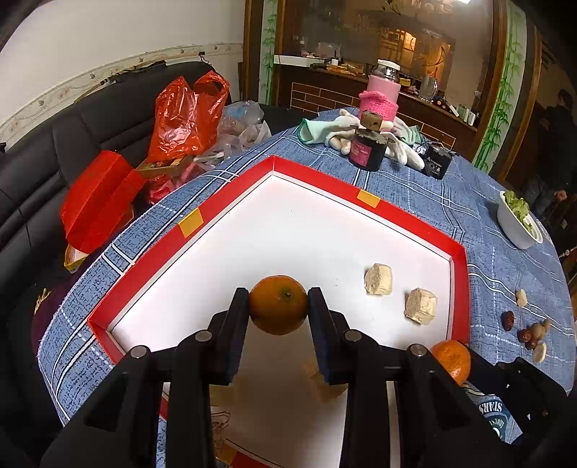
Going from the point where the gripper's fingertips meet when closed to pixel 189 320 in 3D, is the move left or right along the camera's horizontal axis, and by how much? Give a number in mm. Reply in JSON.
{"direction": "left", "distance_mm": 64}

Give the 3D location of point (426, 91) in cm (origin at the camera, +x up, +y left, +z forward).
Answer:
(73.7, -76.4, 76.2)

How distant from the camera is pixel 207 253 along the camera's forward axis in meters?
0.19

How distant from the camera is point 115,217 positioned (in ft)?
1.82

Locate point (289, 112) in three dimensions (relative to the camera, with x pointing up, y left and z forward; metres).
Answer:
(0.694, -0.067, 1.107)

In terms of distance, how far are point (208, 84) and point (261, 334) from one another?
29.28 inches

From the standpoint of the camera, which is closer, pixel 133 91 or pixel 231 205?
pixel 231 205

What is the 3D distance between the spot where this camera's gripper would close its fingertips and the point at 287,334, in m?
0.04

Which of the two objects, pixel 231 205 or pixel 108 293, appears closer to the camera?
pixel 108 293

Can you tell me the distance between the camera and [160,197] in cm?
67.0

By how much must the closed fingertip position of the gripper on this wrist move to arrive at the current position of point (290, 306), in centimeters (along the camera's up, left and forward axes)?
(0.0, -0.7, -2.4)

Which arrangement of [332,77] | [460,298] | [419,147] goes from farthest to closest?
[332,77]
[419,147]
[460,298]

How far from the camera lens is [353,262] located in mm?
194

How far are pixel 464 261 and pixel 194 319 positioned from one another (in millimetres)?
269

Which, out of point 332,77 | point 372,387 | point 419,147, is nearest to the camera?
point 372,387

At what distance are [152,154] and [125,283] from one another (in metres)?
0.68

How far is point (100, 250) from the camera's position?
177 mm

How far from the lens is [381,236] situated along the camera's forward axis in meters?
0.22

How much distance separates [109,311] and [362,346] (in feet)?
0.55

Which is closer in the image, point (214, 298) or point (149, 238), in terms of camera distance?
point (214, 298)

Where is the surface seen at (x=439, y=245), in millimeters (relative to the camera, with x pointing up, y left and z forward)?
(-11, -186, 206)

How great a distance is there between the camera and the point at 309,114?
3.721 feet

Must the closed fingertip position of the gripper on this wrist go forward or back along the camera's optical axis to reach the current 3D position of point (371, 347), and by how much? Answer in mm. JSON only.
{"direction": "back", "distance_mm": 62}

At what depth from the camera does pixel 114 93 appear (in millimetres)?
631

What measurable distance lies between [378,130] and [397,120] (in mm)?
223

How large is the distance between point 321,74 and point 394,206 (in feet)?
3.69

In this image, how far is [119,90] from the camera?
2.128 feet
